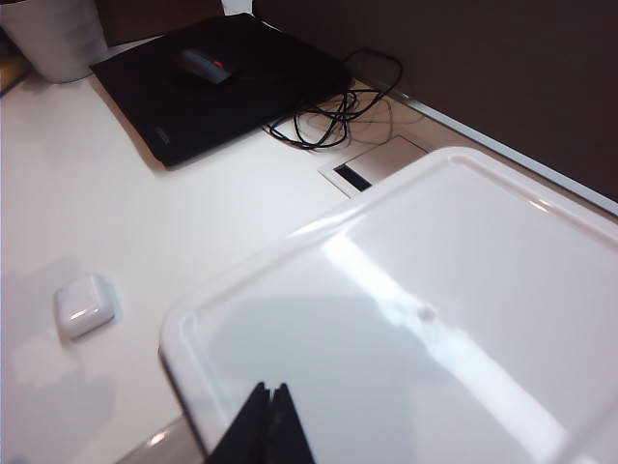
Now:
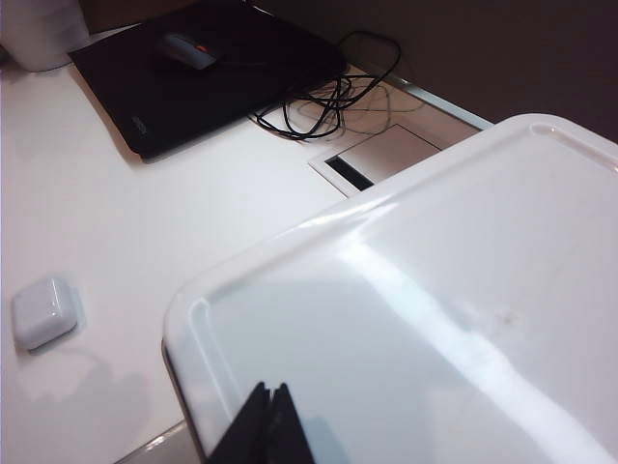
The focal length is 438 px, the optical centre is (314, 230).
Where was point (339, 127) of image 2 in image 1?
[346, 137]
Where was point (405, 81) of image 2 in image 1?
[406, 96]
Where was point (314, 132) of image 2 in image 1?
[323, 143]
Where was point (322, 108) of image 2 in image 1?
[329, 120]
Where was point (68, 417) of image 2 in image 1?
[109, 395]
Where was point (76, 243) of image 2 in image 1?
[108, 243]
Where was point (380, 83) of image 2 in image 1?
[384, 97]
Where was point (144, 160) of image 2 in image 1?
[167, 168]
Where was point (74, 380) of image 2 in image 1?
[114, 364]
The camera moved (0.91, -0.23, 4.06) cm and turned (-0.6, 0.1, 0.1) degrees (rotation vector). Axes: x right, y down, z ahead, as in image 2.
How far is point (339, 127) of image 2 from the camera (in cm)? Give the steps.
In image 1: (346, 137)
Lens distortion: small
Without the rotation = (346, 137) rotated by (0.6, -0.1, -0.1) degrees = (345, 132)
Disparity in x = 345 - 339 = 6 px, too small to triangulate
Estimated depth ~ 47.9 cm
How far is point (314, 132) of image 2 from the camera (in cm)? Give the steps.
In image 1: (323, 143)
Lens distortion: small
Without the rotation = (323, 143) rotated by (0.6, -0.1, -0.1) degrees = (322, 138)
Disparity in x = 322 - 314 = 8 px, too small to triangulate
Estimated depth ~ 47.8 cm
